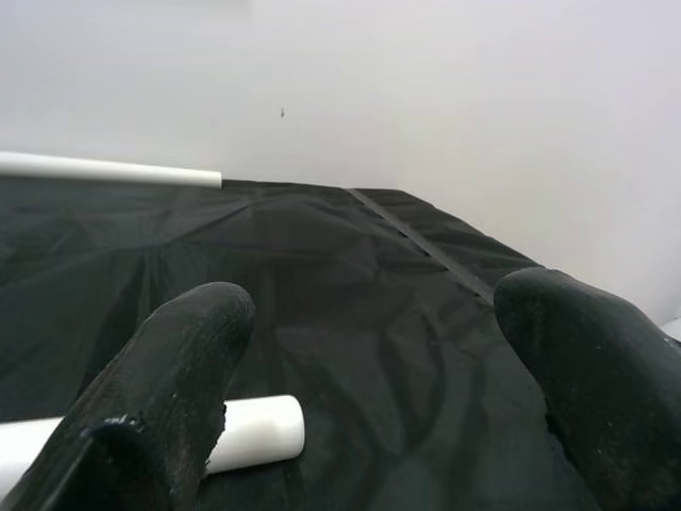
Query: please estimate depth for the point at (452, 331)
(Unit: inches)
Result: 11.7
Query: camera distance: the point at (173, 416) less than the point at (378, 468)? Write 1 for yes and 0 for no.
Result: 1
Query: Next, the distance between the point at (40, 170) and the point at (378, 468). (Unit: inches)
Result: 22.1
